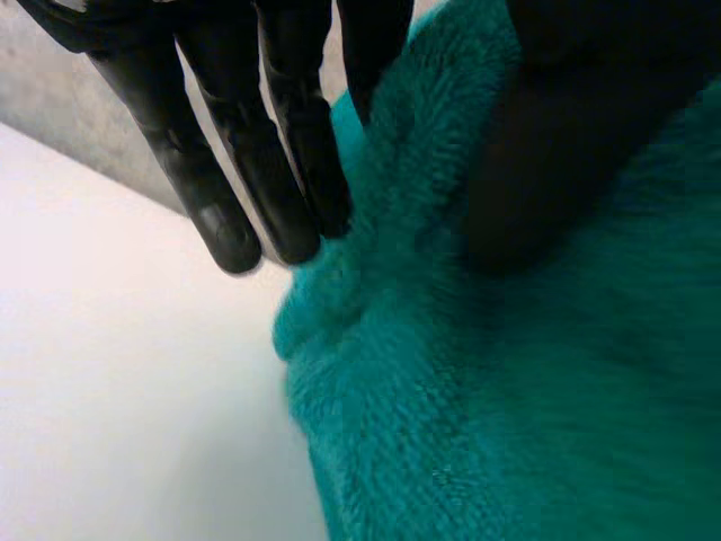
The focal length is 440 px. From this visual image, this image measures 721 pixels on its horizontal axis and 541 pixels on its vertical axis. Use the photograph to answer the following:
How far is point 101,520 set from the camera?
0.811 ft

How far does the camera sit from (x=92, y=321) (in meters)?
0.333

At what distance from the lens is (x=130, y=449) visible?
0.282 metres

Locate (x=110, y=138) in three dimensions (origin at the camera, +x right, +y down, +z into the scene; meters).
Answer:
(-0.259, -0.141, 0.454)

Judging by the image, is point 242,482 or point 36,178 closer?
point 242,482

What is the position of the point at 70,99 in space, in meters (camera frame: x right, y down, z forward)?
(-0.295, -0.177, 0.444)

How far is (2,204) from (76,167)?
94mm

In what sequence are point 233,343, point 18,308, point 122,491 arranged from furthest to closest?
point 233,343 → point 18,308 → point 122,491

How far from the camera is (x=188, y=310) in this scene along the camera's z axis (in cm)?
38.5

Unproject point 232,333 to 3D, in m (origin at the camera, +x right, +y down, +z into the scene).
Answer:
(-0.114, 0.052, 0.391)

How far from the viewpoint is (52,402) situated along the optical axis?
0.919ft

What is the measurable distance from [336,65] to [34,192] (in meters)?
0.309

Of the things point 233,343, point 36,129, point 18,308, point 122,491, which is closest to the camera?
point 122,491

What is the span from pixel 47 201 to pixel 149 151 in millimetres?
108

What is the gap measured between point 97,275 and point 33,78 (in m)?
0.239

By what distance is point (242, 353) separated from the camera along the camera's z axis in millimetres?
383

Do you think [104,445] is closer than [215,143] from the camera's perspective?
Yes

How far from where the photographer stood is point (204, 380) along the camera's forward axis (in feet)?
1.142

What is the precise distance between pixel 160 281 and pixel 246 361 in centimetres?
10.5

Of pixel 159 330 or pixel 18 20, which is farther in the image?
pixel 18 20

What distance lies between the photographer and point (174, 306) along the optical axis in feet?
1.248

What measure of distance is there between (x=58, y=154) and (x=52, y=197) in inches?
3.10

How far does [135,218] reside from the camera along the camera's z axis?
0.430m
